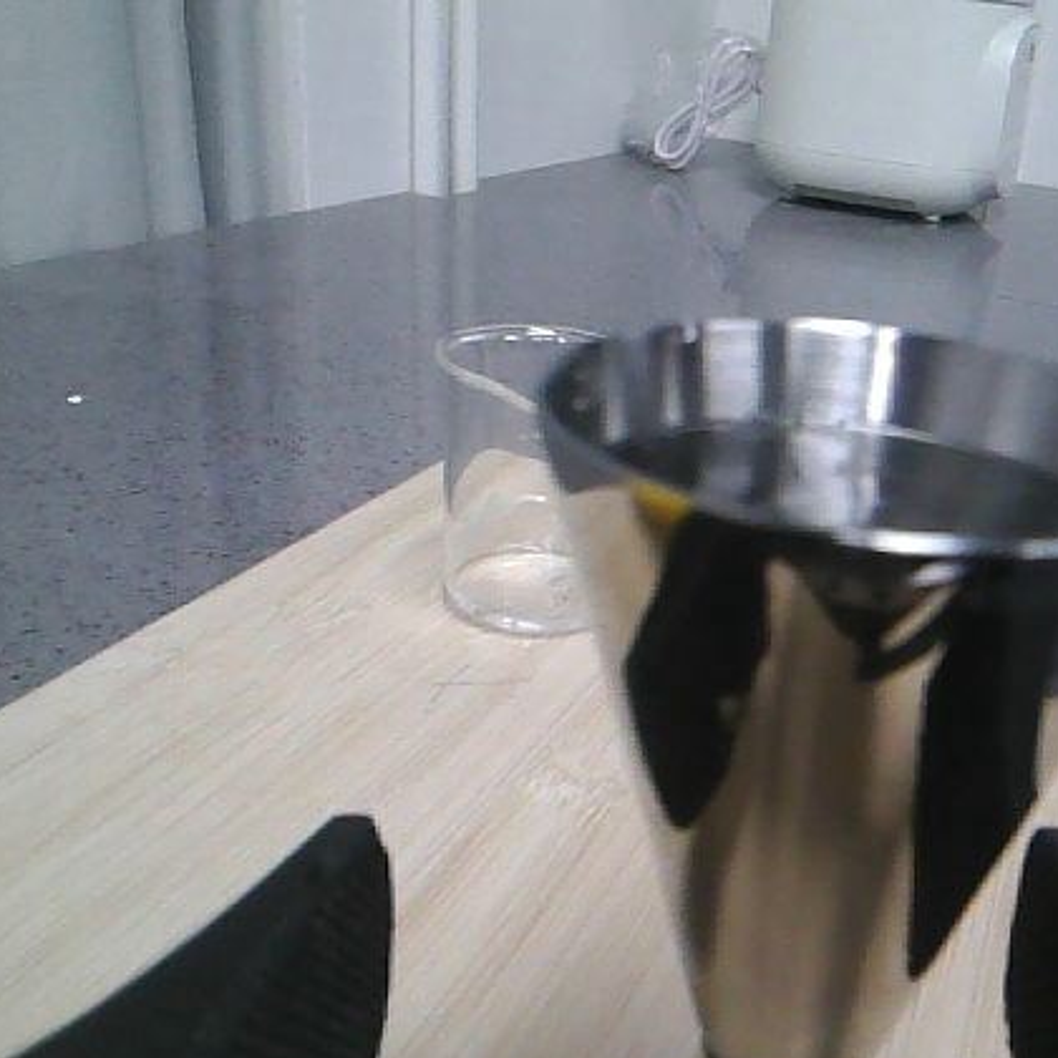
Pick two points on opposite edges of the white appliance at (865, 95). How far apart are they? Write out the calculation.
Real size ≈ 20.6 cm
Edges: (765, 81), (1021, 117)
Apparent size = √((1021 - 765)² + (117 - 81)²) = 259 px
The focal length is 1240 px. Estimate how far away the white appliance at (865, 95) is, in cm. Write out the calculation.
Depth = focal length · real size / apparent size = 1240 · 20.6 / 259 = 98.6 cm
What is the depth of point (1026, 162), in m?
1.27
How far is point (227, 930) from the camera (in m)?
0.09
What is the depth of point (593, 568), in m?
0.08
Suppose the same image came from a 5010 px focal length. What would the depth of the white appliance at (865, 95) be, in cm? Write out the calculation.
Depth = focal length · real size / apparent size = 5010 · 20.6 / 259 = 398.5 cm
